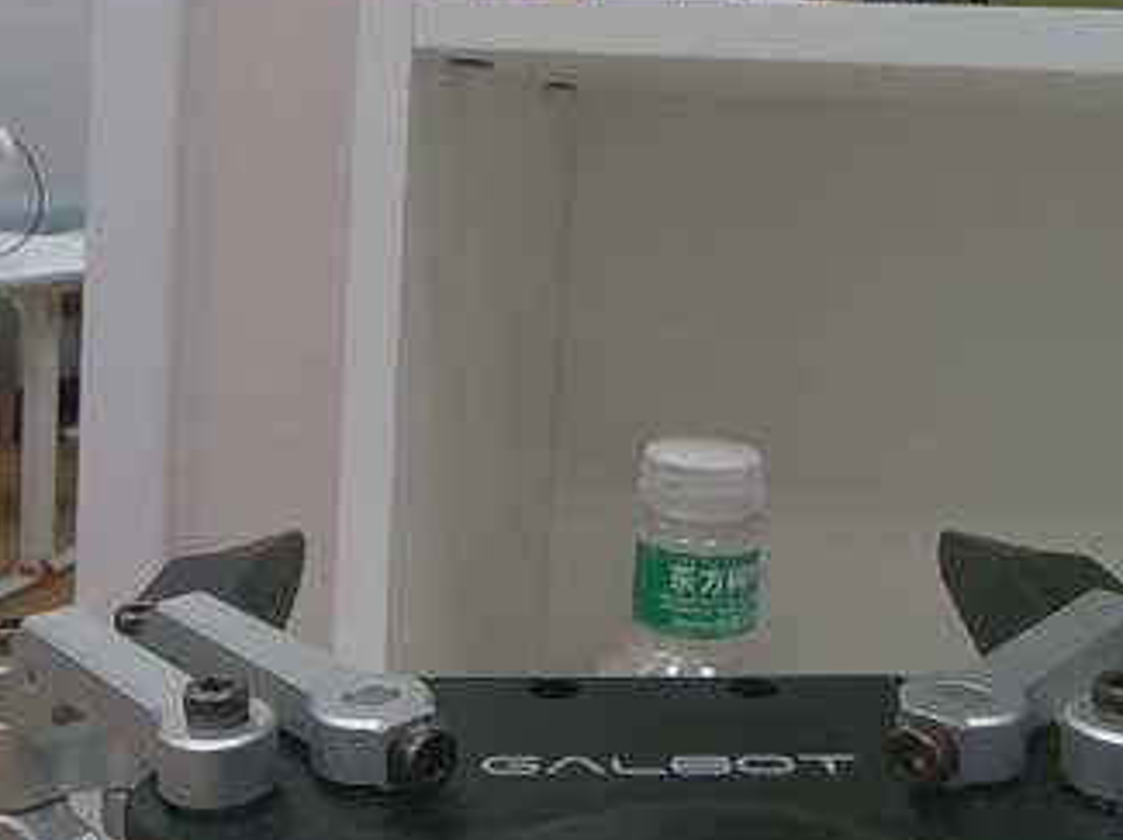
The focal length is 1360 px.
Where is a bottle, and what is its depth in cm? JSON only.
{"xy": [699, 540], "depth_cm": 42.9}
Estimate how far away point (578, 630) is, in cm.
66.5
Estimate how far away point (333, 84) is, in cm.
69.3
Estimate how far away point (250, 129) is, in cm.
70.5
